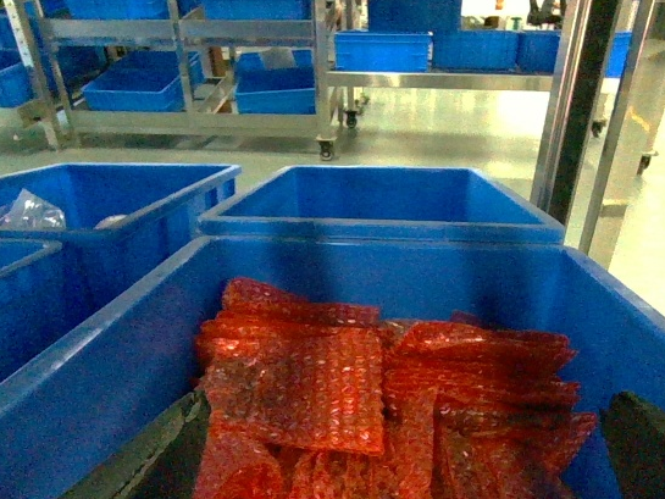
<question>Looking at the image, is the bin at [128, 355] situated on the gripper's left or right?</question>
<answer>Left</answer>
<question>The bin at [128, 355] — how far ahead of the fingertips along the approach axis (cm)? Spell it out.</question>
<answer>Seventeen centimetres</answer>
